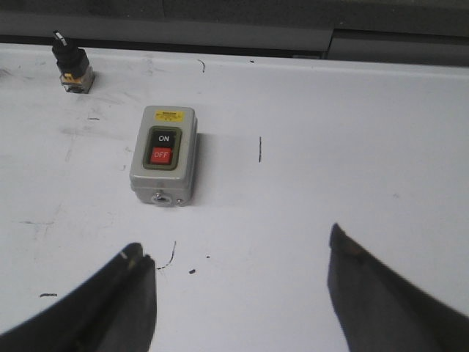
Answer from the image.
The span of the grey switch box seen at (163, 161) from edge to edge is 6 cm.
